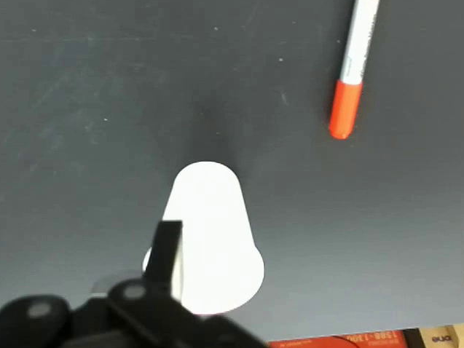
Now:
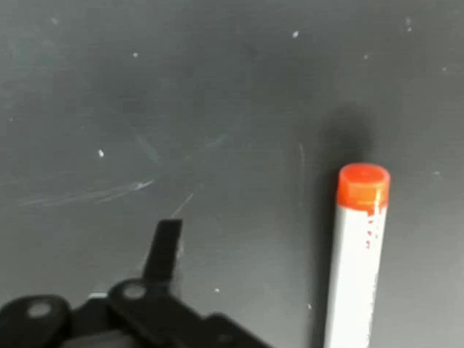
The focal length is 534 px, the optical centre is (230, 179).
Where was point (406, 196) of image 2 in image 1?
out of view
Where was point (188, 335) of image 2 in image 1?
on the gripper
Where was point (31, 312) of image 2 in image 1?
on the gripper
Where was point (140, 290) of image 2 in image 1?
on the gripper
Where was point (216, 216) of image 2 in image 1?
out of view
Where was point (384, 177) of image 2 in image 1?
out of view
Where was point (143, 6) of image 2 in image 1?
out of view
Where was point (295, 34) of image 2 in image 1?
out of view
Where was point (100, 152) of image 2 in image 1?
out of view
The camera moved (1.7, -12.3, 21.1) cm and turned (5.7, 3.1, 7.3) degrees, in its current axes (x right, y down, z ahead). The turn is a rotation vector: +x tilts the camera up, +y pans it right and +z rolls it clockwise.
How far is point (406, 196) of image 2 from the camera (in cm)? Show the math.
Match in image 1: out of view, so can't triangulate
Estimated depth ≈ 19.2 cm
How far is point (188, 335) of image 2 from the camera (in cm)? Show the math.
Match in image 1: it moves with the camera, so can't triangulate
Estimated depth ≈ 9.3 cm
